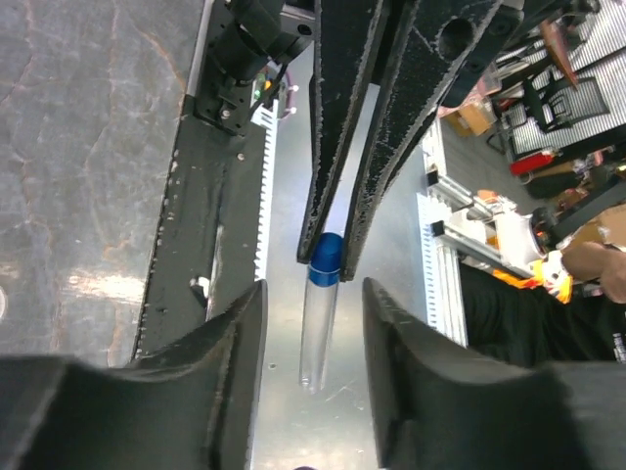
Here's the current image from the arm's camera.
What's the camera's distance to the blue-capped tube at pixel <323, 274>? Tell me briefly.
Its depth is about 13.3 centimetres.
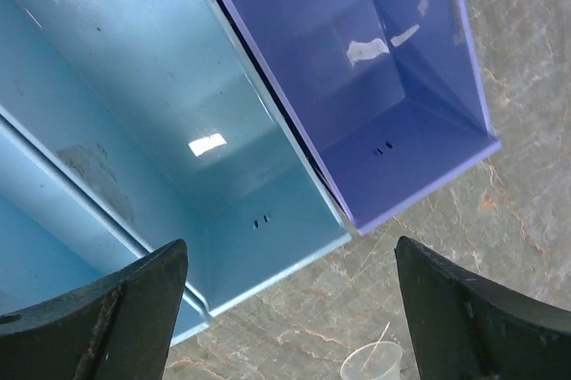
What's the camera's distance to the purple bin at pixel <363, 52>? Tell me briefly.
Its depth is about 19.9 centimetres.
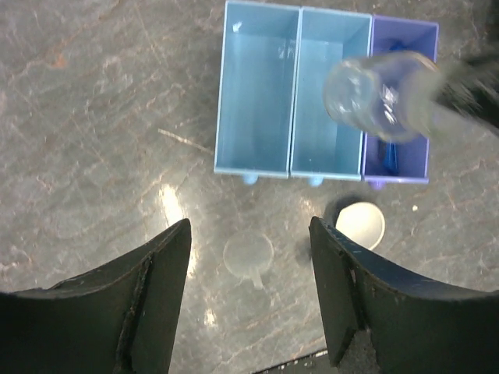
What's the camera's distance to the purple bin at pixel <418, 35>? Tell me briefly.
Its depth is about 33.3 centimetres.
